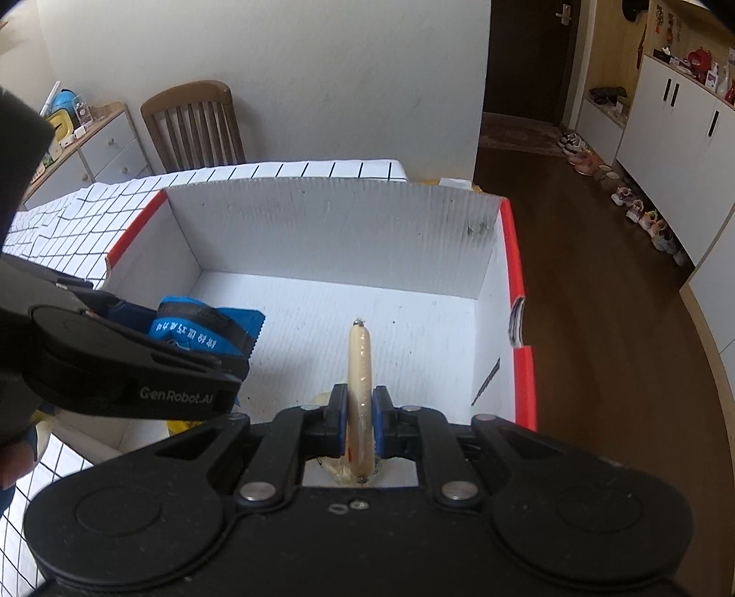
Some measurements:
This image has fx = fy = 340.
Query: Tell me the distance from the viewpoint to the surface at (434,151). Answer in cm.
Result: 98.5
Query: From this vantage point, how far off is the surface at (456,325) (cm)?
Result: 24.8
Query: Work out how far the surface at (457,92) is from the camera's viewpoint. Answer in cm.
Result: 81.0
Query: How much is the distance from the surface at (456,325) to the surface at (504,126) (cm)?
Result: 230.1
